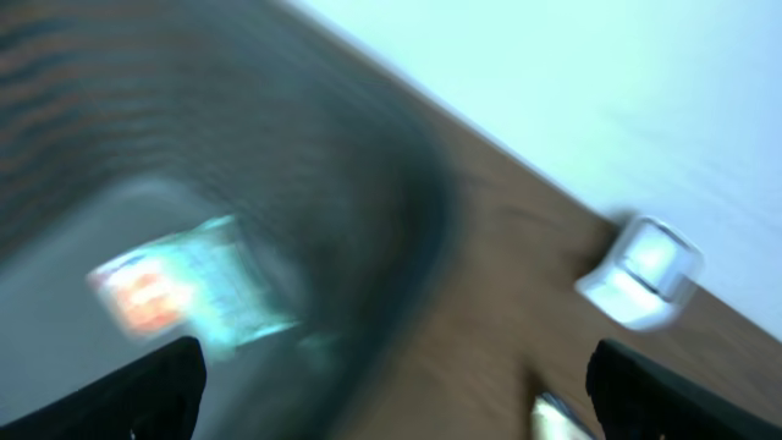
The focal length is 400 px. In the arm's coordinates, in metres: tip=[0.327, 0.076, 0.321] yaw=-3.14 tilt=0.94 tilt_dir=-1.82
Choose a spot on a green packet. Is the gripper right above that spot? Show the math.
Green packet: pixel (186, 281)
Going straight down, the gripper lands at: (281, 393)
Error right in the image ~ -0.101 m
Error up in the image ~ 0.095 m
Image right, in the arm's axes = (cos(yaw), sin(yaw)) = (cos(-3.14), sin(-3.14)) = (-1.000, -0.002)
Image up, in the arm's axes = (-sin(yaw), cos(yaw)) = (0.002, -1.000)
Move = error right * image right + error up * image up = -0.101 * (-1.000, -0.002) + 0.095 * (0.002, -1.000) = (0.101, -0.095) m
New position = tip + move = (0.327, 0.076) + (0.101, -0.095) = (0.428, -0.019) m
Length of the move = sqrt(0.101**2 + (-0.095)**2) = 0.139 m
Lined up (within 0.02 m)? 0.139 >= 0.02, so no
